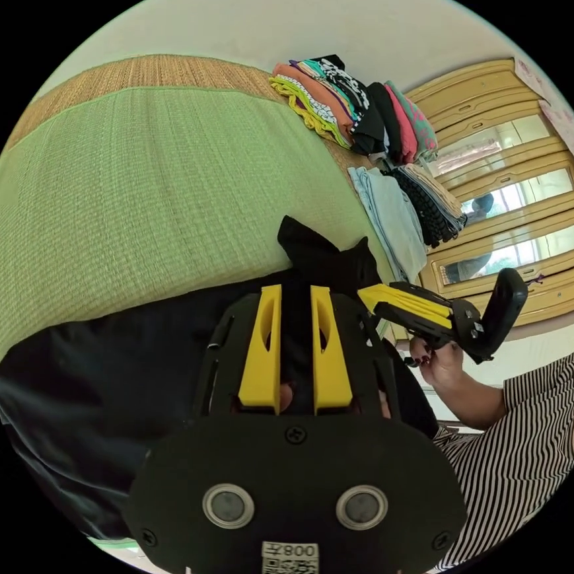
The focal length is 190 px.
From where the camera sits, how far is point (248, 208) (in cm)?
31.4

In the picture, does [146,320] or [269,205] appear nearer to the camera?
[146,320]

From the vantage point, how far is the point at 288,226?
13.53 inches

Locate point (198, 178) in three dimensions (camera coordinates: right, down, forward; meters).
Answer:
(-0.151, -0.185, 0.268)

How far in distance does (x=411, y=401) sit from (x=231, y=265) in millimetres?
513

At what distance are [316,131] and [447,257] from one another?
141.9cm

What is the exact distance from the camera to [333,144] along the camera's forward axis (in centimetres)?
61.2

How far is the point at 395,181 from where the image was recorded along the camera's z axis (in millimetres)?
674

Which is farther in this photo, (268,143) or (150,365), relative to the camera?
(268,143)

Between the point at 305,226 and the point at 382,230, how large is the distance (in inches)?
14.56

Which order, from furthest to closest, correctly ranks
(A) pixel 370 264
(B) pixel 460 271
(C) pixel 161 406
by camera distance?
(B) pixel 460 271 → (A) pixel 370 264 → (C) pixel 161 406

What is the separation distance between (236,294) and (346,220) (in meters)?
0.39

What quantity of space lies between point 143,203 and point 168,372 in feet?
0.76

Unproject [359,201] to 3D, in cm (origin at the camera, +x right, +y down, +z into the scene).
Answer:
(24.8, -30.0, 57.9)

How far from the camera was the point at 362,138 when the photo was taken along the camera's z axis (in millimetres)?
482

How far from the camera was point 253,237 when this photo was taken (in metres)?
0.31

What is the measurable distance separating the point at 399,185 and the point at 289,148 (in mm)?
710

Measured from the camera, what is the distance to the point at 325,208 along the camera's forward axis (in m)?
0.44

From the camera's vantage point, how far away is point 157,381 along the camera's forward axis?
0.552 ft

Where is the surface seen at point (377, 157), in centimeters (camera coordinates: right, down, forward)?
(45.7, -67.8, 76.2)

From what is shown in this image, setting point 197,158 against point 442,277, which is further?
point 442,277

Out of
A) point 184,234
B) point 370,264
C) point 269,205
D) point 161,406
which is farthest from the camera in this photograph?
point 370,264

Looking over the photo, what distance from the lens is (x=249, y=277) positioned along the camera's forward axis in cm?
28.9
